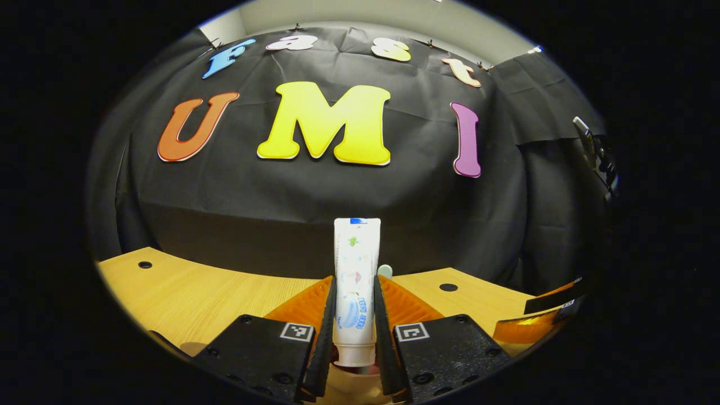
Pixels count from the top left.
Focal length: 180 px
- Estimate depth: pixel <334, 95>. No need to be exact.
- Roughly 41 centimeters from the viewpoint.
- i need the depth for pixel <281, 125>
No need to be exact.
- The depth is 38 centimeters.
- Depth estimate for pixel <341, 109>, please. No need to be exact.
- Its depth is about 41 centimeters.
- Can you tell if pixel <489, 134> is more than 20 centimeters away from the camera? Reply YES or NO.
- YES.
